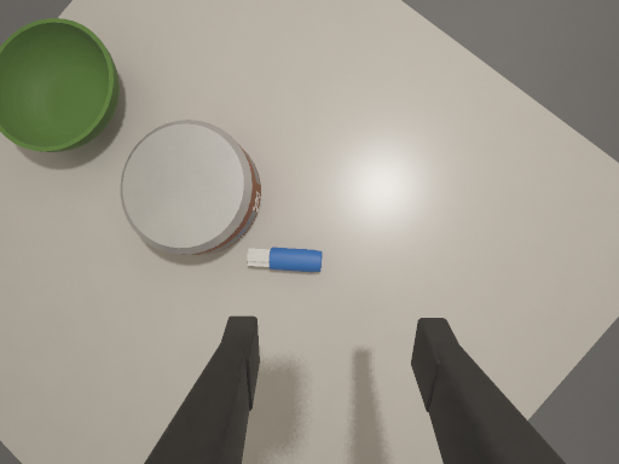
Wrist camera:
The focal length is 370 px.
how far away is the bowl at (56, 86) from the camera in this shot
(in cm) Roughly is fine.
That's 28 cm.
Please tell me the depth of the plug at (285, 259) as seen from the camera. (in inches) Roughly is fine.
Its depth is about 10 in.
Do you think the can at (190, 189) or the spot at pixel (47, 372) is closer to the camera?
The can at (190, 189) is closer to the camera.
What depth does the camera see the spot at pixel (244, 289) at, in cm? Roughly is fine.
The depth is 26 cm.
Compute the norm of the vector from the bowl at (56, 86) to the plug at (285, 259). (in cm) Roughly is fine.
Close to 21 cm.
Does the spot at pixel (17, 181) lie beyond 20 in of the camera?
Nope.
